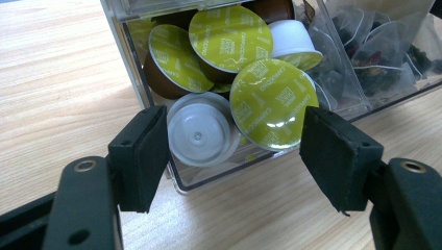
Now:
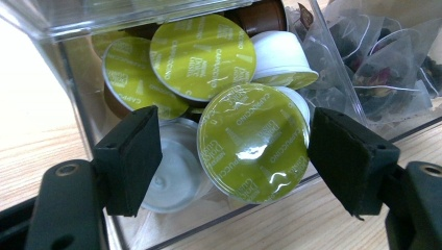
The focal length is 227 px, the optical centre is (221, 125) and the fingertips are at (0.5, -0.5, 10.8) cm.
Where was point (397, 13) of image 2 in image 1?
[387, 8]
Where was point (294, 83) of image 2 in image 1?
[302, 65]
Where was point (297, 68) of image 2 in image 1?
[305, 49]
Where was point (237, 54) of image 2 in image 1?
[257, 37]
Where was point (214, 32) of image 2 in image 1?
[238, 20]
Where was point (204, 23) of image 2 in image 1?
[230, 12]
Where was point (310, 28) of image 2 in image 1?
[312, 20]
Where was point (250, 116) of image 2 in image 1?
[271, 84]
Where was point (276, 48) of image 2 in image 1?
[288, 33]
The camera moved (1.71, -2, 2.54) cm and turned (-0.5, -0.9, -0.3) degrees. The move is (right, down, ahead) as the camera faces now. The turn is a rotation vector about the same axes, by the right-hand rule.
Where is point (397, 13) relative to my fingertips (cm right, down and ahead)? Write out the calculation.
In image 1: (387, 8)
Lens distortion: small
Corrected for the turn = (387, 8) rotated by (0.5, 0.9, 0.3) degrees = (394, 5)
Parallax in y = 5 - 13 = -8 px, too small to triangulate
Depth: about 19.1 cm
Right of the camera: about 15.0 cm
Down from the camera: about -9.6 cm
From the fingertips = (right, down, depth) - fingertips = (15.0, -9.6, 19.1) - (0.5, -0.5, 10.8) = (14.5, -9.1, 8.3) cm
If I closed now, would that point be between the fingertips? no
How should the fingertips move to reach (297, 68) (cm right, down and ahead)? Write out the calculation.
In image 1: (305, 49)
Lens distortion: small
Corrected for the turn = (305, 49) rotated by (0.5, 0.9, 0.3) degrees = (310, 47)
Parallax in y = 47 - 68 = -21 px
Pixels from centre = 47 - 125 = -78 px
Depth = (focal length * move down - pixels from centre * move ahead) / parallax = (227 * (-2) - (-78) * 2.54) / (-21) = (-454 - (-198.12)) / (-21) = -255.88 / (-21) = 12.2 cm
Right of the camera = (x - centre x) * depth / focal length = (297 - 221) * 12.2 / 227 = 4.1 cm
Down from the camera = (y - centre y) * depth / focal length = (68 - 125) * 12.2 / 227 = -3.1 cm
From the fingertips = (right, down, depth) - fingertips = (4.1, -3.1, 12.2) - (0.5, -0.5, 10.8) = (3.6, -2.6, 1.4) cm
If I closed now, would that point be between the fingertips? no
